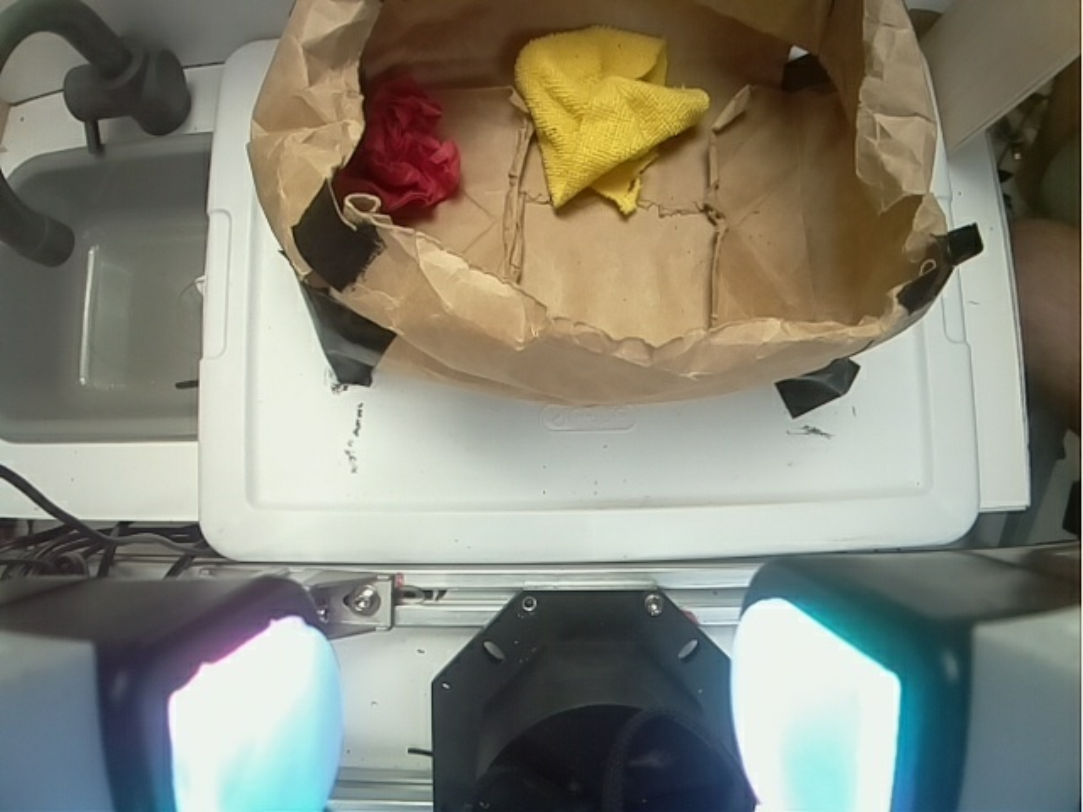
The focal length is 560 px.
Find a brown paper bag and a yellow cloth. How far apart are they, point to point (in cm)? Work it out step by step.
Brown paper bag: at (780, 249), depth ≈ 30.1 cm
Yellow cloth: at (603, 109), depth ≈ 27.5 cm
Difference in the image plane ≈ 11.9 cm
Depth difference = 30.1 - 27.5 = 2.6 cm
Distance = √(difference in the image plane² + depth difference²) = √(11.9² + 2.6²) = 12.2 cm
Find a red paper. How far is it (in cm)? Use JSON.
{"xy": [400, 164], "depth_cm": 27.3}
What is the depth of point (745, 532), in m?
0.29
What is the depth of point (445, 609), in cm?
29.5
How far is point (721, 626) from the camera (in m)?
0.29
